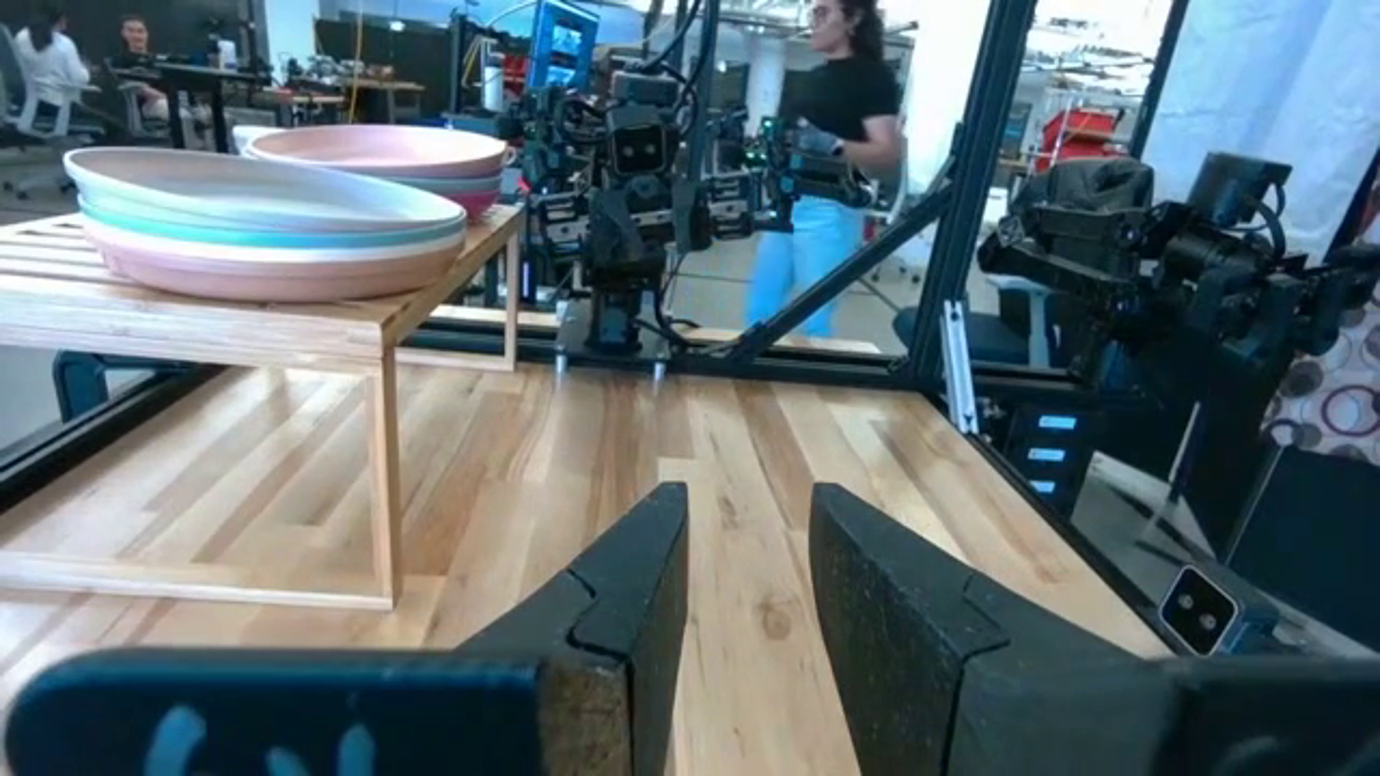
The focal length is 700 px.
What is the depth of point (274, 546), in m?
0.429
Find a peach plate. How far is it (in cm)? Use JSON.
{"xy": [188, 268], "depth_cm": 31.3}
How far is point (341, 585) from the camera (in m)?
0.398
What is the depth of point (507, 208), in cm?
65.5
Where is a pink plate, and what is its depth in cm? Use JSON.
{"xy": [395, 141], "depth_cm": 61.9}
